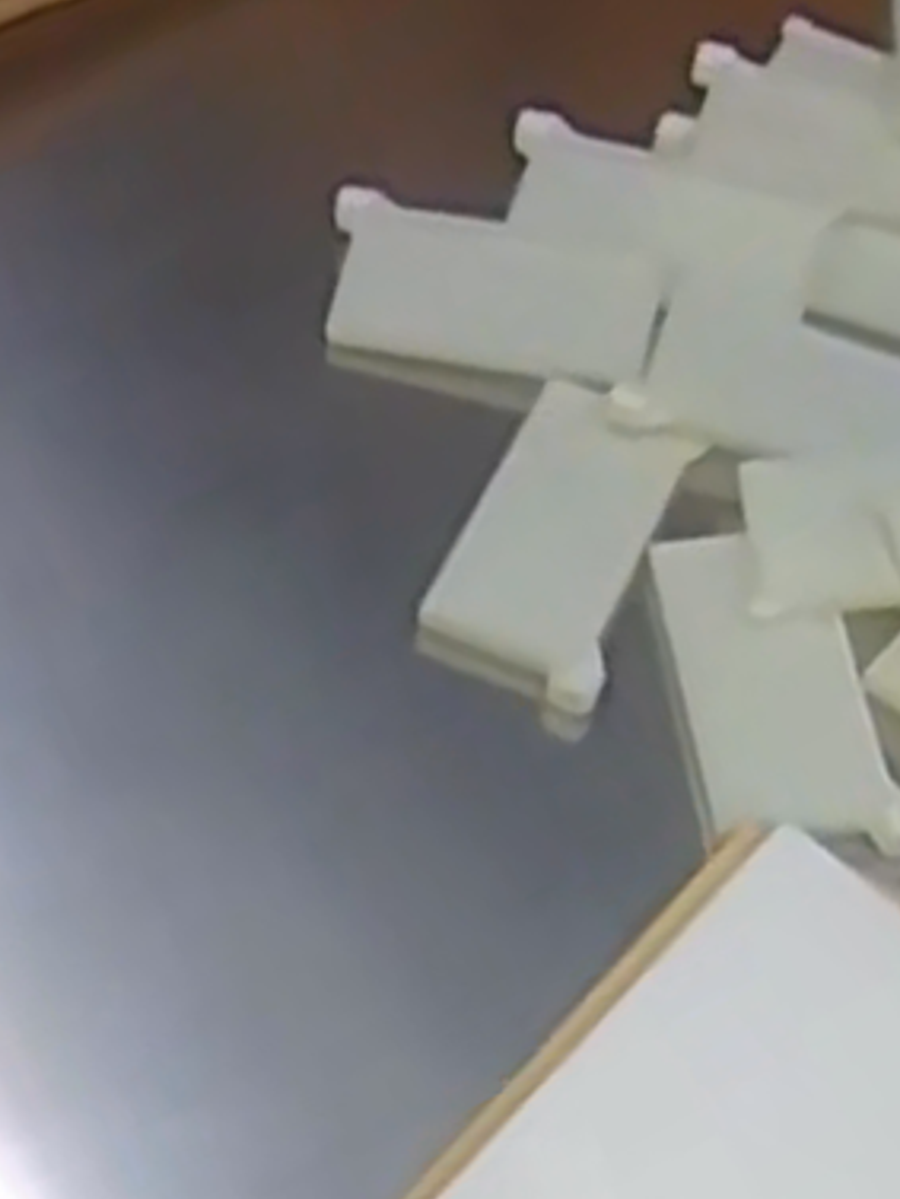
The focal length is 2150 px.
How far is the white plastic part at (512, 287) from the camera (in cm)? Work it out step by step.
Opposite edges: (339, 267), (653, 330)
True size ≈ 7.3 cm
Apparent size = sqrt((653 - 339)^2 + (330 - 267)^2) = 320 px
Distance from the camera = focal length * true size / apparent size = 2150 * 7.3 / 320 = 49.0 cm
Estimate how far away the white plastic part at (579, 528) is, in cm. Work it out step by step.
Opposite edges: (613, 395), (478, 665)
True size ≈ 6.5 cm
Apparent size = sqrt((613 - 478)^2 + (665 - 395)^2) = 302 px
Distance from the camera = focal length * true size / apparent size = 2150 * 6.5 / 302 = 46.3 cm
